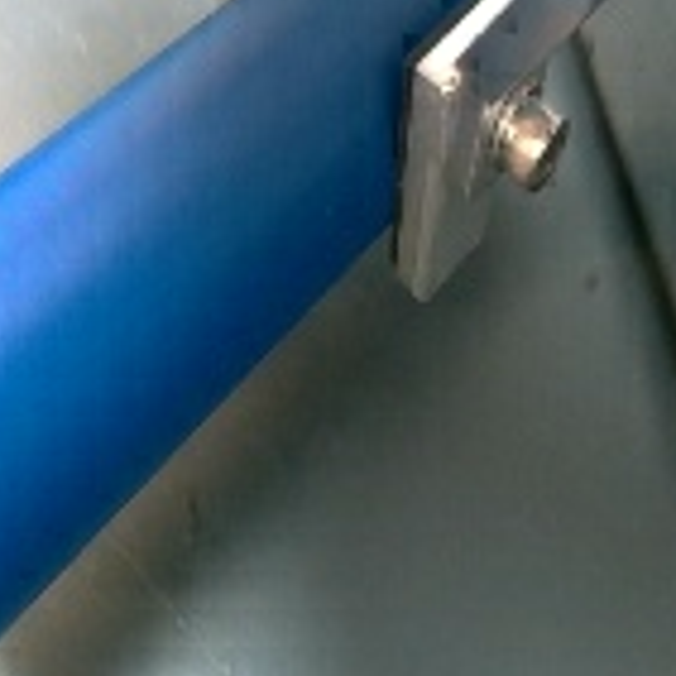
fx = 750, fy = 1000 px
Question: the depth at the spot at pixel (x=592, y=582) in cm? Number only.
Answer: 14.3

Question: How far back from the lens is the spot at pixel (x=515, y=35) in cm? Number only.
Answer: 10.7

Question: From the camera, how far is the spot at pixel (x=79, y=141) in cm? Number only.
Answer: 10.4

Question: Tell me how far into the scene the spot at pixel (x=486, y=357) sits, measured from the camera. Give it in cm. Number only.
Answer: 16.1

